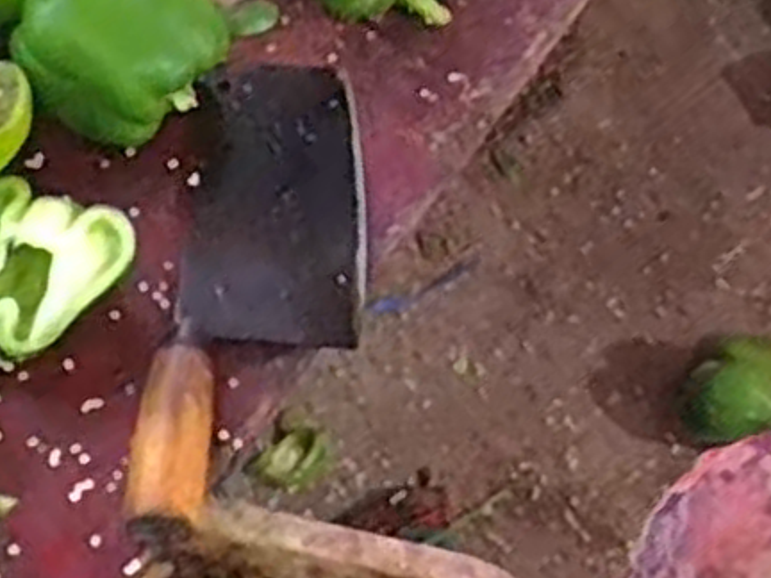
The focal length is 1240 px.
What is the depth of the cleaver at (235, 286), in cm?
59.4
